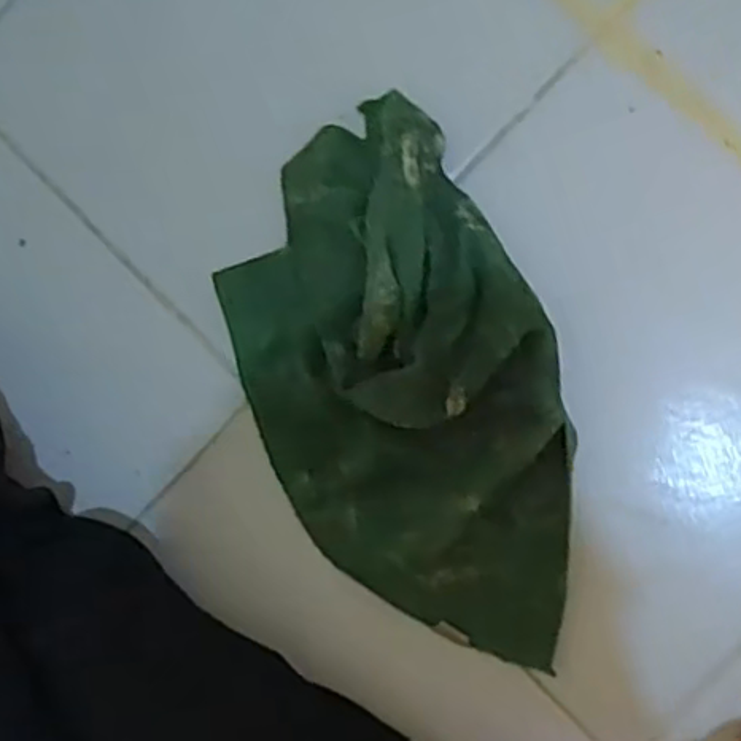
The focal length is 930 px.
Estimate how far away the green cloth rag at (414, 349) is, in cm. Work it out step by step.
Opposite edges: (292, 157), (552, 673)
Real span: about 31.5 cm
Span in the image = sqrt((552 - 292)^2 + (673 - 157)^2) = 578 px
Distance = focal length * real span / span in the image = 930 * 31.5 / 578 = 50.7 cm
